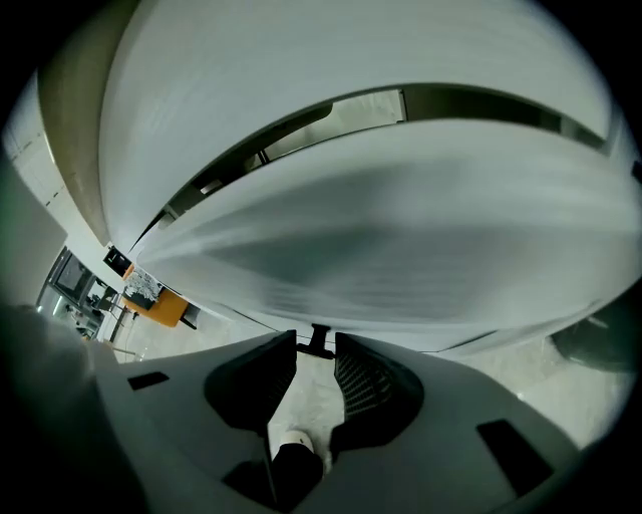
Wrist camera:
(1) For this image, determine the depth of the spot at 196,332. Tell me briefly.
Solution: Depth: 34.0 inches.
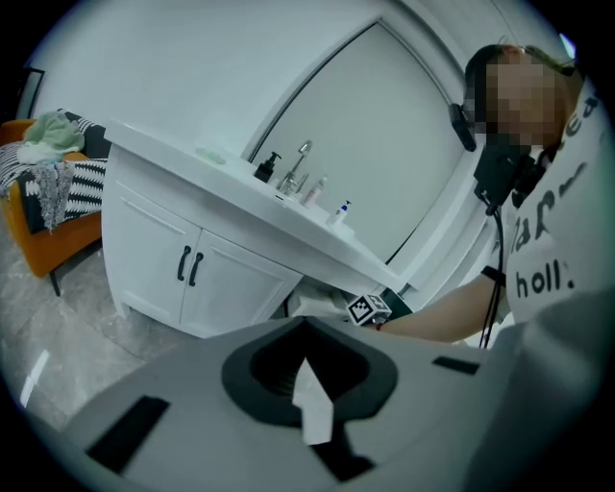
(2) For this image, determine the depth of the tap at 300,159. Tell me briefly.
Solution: Depth: 24.2 inches.
